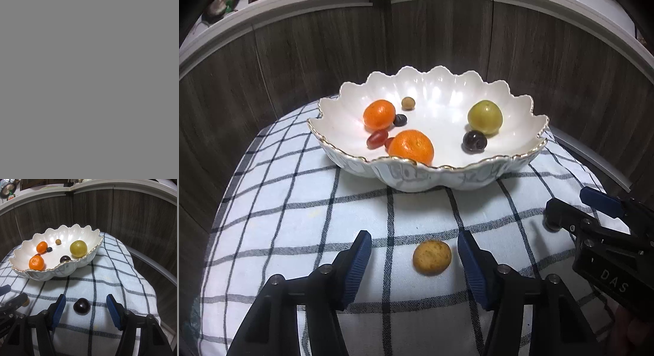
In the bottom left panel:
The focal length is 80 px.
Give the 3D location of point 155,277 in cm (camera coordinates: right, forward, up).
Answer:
(35.6, 33.8, -4.5)

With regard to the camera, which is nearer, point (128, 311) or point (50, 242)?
point (128, 311)

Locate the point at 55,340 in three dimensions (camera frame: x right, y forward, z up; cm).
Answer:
(-5.1, 8.7, -11.4)

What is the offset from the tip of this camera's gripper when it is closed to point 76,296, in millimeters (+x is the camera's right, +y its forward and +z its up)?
(-20, 27, -12)

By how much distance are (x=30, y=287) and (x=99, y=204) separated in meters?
0.519

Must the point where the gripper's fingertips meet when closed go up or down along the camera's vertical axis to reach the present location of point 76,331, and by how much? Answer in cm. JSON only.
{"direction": "down", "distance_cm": 5.6}

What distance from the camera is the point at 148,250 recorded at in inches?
12.85

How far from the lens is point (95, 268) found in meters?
0.208

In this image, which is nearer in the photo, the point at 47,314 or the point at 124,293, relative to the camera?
the point at 47,314

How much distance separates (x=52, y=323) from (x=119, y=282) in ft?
0.477

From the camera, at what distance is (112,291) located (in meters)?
0.156

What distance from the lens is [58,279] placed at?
7.40 inches

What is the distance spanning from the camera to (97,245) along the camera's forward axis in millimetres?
158

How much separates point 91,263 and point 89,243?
0.247 feet

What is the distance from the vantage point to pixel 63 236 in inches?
12.48

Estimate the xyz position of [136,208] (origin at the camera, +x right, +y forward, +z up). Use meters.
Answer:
(0.216, 0.264, 0.268)

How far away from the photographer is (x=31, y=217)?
1.281ft

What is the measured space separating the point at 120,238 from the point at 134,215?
15.5 cm

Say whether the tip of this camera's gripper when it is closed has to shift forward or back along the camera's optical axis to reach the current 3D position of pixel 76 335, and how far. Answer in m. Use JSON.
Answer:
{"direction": "back", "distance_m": 0.030}

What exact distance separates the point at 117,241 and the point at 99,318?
12.60 inches

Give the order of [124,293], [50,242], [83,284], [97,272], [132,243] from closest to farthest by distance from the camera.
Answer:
[124,293], [83,284], [97,272], [50,242], [132,243]

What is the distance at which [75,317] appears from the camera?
121mm

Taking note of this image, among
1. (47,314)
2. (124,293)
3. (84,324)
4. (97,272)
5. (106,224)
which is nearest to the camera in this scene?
(47,314)

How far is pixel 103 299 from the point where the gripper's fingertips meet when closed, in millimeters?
39

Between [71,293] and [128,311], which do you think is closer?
[128,311]

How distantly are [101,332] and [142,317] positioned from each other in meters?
0.071

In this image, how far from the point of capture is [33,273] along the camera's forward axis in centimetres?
11.5
